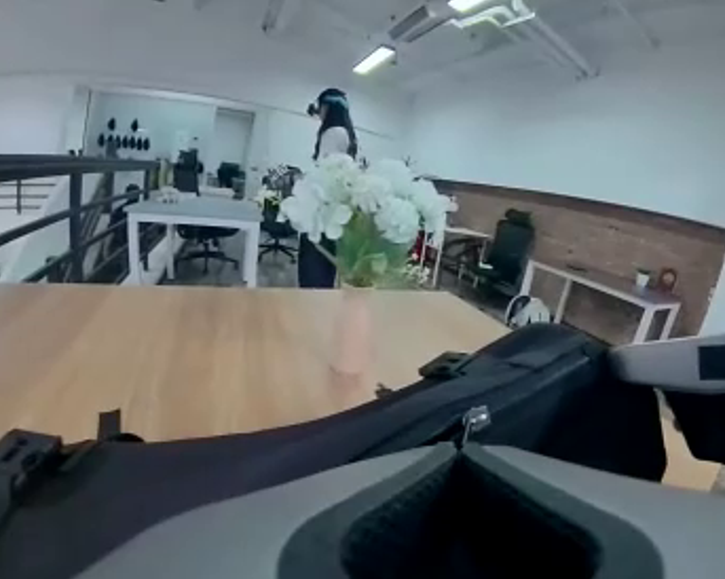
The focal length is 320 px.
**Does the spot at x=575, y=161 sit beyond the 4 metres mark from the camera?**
nope

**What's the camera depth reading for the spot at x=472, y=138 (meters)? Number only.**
3.95

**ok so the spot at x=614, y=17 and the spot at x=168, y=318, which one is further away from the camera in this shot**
spot at x=614, y=17

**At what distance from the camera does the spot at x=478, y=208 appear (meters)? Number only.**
3.95

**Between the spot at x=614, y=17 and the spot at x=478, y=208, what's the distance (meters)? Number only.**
2.69

